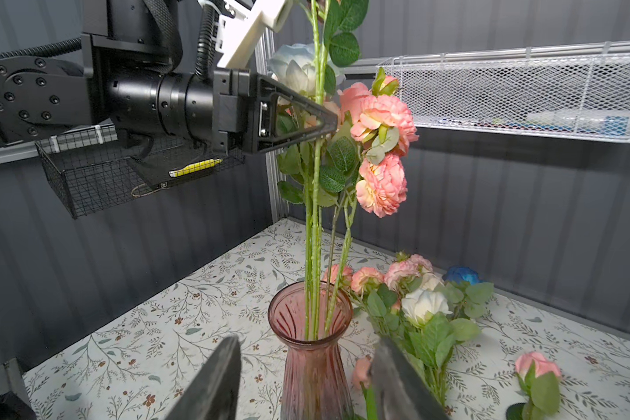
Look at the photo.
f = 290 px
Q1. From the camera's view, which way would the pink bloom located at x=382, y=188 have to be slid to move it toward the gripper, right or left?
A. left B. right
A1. A.

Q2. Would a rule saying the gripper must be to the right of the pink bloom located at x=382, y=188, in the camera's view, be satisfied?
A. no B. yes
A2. A.

